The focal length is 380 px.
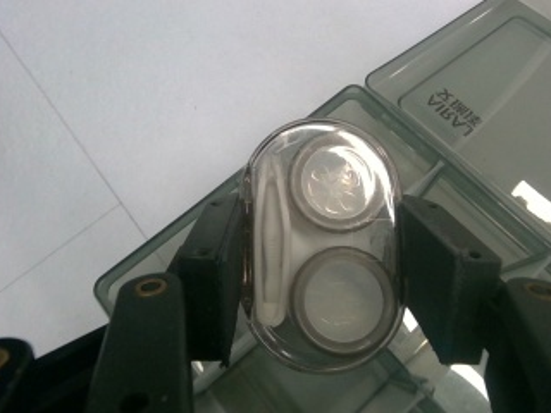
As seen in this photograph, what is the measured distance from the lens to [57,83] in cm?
21.8

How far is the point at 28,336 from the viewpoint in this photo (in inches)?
6.68

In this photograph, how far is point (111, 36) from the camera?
227 mm

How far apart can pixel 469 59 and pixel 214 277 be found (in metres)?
0.194

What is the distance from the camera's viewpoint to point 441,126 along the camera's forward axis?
17.7 cm

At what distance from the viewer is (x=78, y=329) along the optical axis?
0.169 meters

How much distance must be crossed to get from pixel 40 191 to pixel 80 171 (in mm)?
22

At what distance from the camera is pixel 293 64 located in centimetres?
21.1

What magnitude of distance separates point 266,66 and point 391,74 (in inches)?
2.74

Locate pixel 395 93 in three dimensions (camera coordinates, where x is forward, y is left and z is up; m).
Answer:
(0.186, -0.060, 0.057)

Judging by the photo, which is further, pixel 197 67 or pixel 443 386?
pixel 197 67

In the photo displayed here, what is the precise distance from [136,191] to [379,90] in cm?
13.2

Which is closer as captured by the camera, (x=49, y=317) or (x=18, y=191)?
(x=49, y=317)

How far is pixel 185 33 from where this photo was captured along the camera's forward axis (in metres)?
0.224

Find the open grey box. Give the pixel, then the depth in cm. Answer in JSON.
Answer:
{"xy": [474, 129], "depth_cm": 18.5}

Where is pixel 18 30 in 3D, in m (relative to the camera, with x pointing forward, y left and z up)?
(0.234, 0.159, 0.109)

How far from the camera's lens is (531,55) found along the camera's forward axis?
0.200 metres

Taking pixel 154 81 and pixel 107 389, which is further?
pixel 154 81
